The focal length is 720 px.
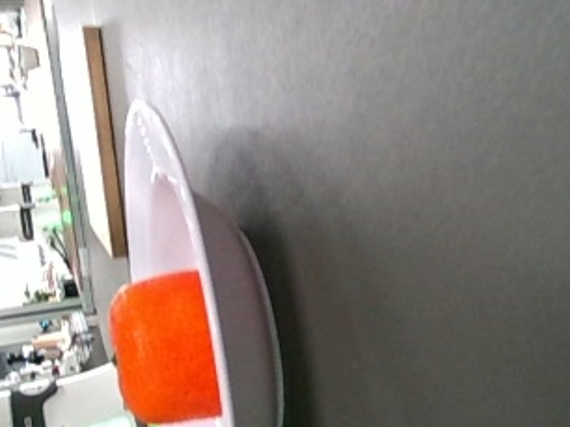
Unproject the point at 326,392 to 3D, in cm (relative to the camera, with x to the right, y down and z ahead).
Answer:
(1.4, 6.1, 23.9)

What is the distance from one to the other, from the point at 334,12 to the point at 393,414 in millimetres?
112

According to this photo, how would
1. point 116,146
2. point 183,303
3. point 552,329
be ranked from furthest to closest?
point 116,146 → point 183,303 → point 552,329

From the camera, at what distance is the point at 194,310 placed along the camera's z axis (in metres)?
0.281

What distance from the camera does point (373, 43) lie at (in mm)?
185

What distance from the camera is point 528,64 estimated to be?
0.130 m

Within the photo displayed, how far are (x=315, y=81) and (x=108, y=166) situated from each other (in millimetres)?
578

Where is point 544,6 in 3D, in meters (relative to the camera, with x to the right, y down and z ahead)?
(0.044, -0.035, 0.125)

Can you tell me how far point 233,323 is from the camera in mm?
238

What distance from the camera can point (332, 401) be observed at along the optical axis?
0.774ft

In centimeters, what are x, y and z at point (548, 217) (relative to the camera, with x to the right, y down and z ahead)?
(4.7, 0.1, 12.7)

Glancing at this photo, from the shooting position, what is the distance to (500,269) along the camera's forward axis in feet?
0.466

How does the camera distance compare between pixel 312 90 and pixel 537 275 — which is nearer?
pixel 537 275

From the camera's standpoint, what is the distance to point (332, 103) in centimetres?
21.3

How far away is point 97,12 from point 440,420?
653 mm

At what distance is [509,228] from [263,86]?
0.492 ft

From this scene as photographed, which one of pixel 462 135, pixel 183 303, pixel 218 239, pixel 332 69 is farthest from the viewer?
pixel 183 303

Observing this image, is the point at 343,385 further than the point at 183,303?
No

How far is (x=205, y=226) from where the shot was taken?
0.255m

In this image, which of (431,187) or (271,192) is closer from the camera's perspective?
(431,187)

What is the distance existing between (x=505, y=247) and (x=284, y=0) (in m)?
0.132

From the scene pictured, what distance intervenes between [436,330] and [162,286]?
5.89 inches

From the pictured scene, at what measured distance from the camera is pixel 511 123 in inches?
5.34
